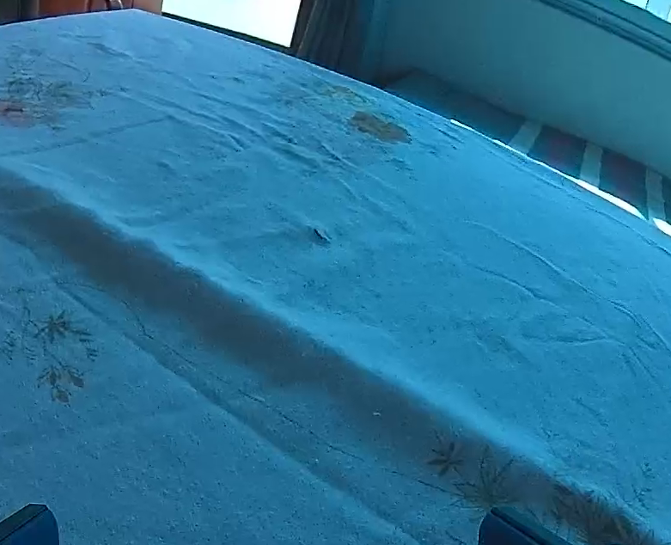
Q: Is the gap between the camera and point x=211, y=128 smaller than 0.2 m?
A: No.
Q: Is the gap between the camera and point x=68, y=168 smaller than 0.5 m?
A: Yes.
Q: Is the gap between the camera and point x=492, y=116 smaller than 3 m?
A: Yes.
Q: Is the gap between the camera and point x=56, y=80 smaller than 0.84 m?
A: Yes.
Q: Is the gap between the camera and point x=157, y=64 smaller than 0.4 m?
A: No.
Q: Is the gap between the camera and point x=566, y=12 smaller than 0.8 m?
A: No.
